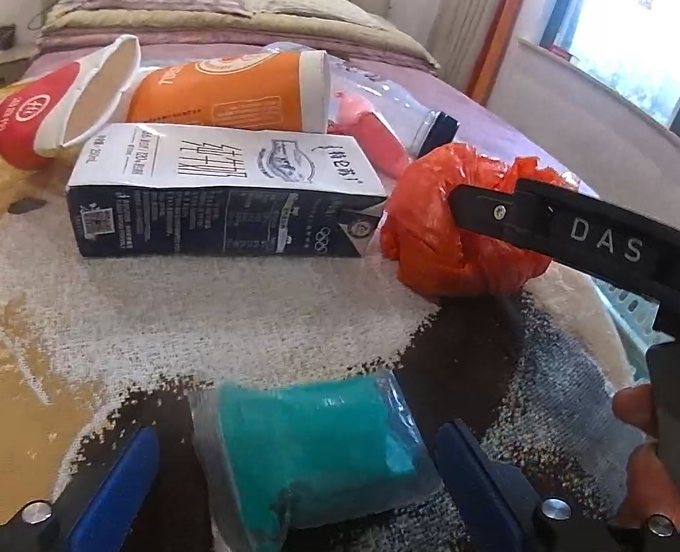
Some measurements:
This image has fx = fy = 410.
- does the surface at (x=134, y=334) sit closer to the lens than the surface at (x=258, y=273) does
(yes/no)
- Yes.
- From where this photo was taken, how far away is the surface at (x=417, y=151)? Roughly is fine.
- 286 mm.
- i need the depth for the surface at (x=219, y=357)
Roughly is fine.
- 137 mm.
